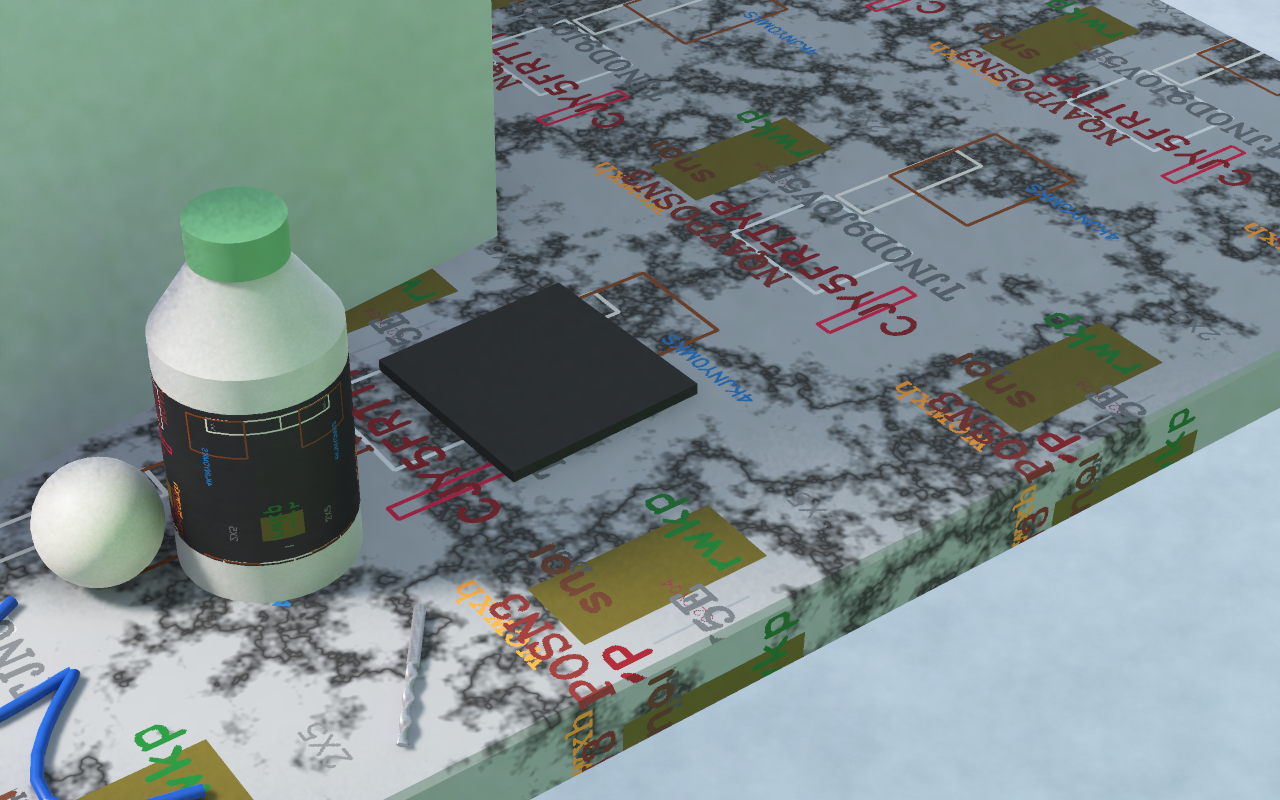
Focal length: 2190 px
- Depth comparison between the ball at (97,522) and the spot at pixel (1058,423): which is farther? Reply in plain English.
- The spot at pixel (1058,423), by depth.
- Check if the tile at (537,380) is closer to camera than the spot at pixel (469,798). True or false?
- False.
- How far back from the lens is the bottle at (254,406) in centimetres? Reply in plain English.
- 62.2cm.
